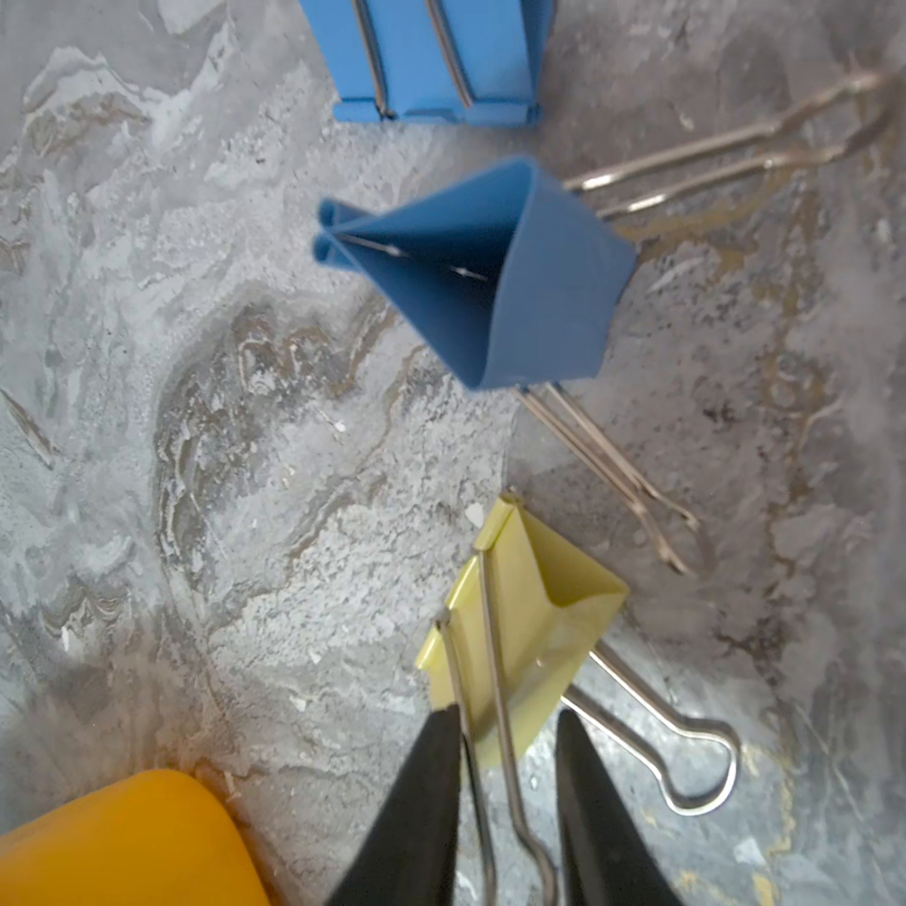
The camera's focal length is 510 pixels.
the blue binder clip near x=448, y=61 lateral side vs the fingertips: left
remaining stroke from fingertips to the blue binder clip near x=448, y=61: 55 millimeters
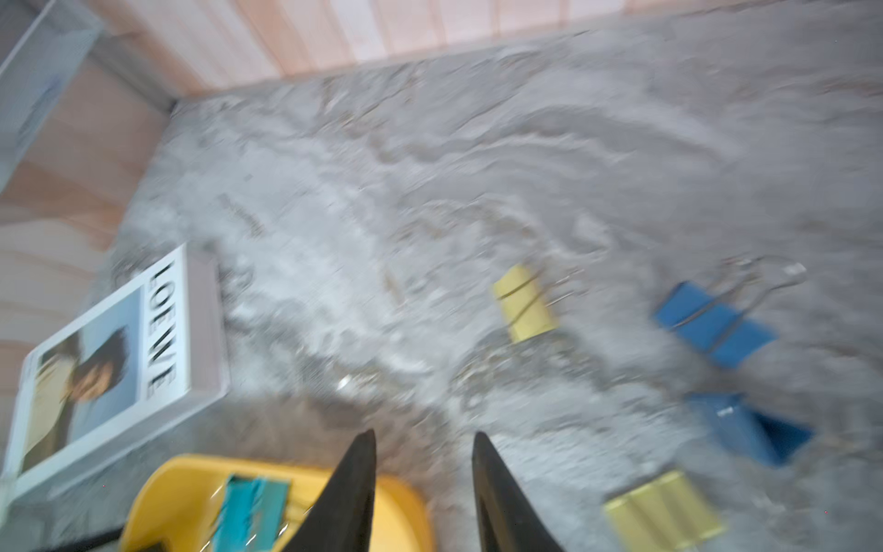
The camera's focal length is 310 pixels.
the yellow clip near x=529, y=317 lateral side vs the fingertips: right
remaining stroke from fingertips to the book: 188 millimeters
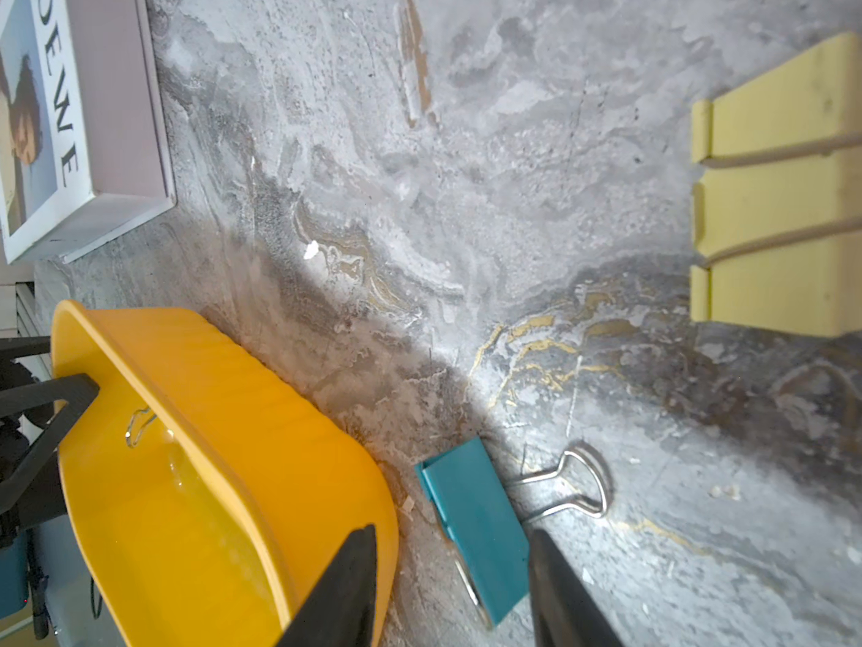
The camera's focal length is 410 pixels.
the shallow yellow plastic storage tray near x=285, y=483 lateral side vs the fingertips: left
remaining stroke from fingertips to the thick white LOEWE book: 209 millimeters
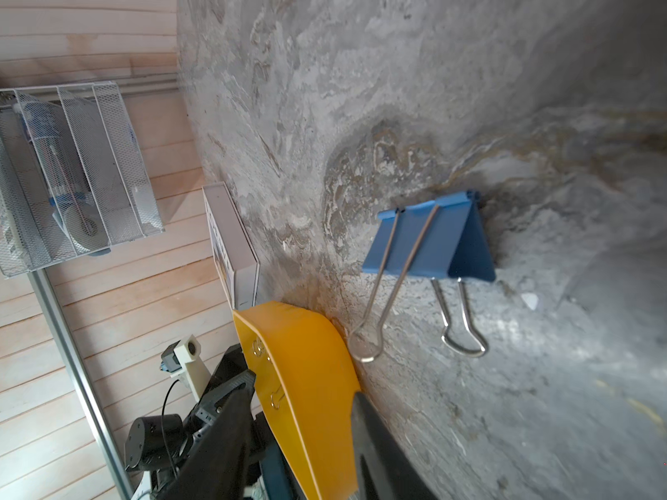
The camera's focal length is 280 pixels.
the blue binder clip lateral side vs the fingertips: right
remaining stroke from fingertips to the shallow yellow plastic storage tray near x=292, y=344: 108 millimeters
